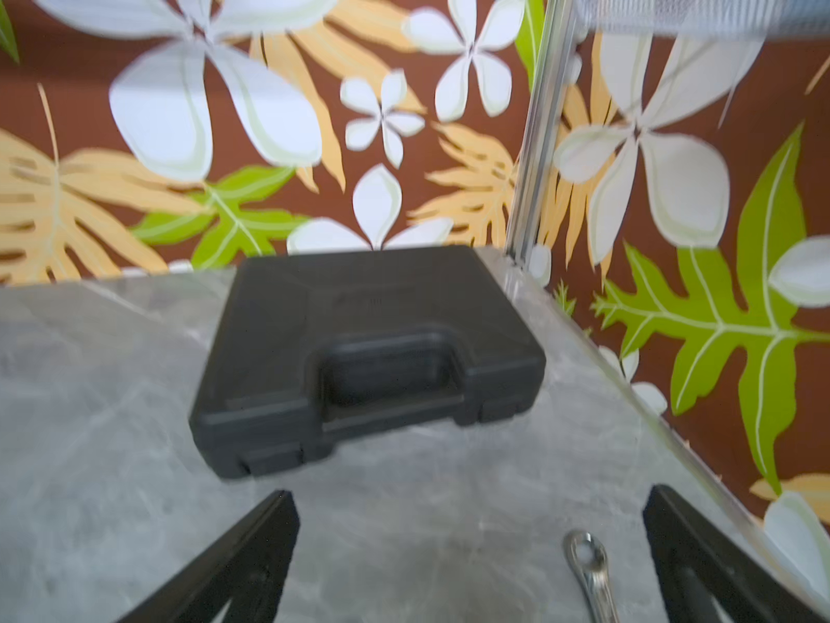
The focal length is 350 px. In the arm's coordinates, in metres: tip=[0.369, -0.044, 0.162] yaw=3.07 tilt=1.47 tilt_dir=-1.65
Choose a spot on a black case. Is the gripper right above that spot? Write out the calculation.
Black case: pixel (367, 345)
Spot straight below the gripper: below the image
Gap right in the image ≈ -0.066 m
Gap up in the image ≈ 0.145 m
Image right, in the arm's axes = (cos(yaw), sin(yaw)) = (cos(3.07), sin(3.07)) = (-0.997, 0.072)
Image up, in the arm's axes = (-sin(yaw), cos(yaw)) = (-0.072, -0.997)
Move = gap right × image right + gap up × image up = -0.066 × (-0.997, 0.072) + 0.145 × (-0.072, -0.997) = (0.055, -0.149) m
New position = tip + move = (0.369, -0.044) + (0.055, -0.149) = (0.424, -0.193) m
Distance to move = √(0.055² + (-0.149)²) = 0.159 m
Lined up (within 0.02 m)? 0.159 ≥ 0.02, so no
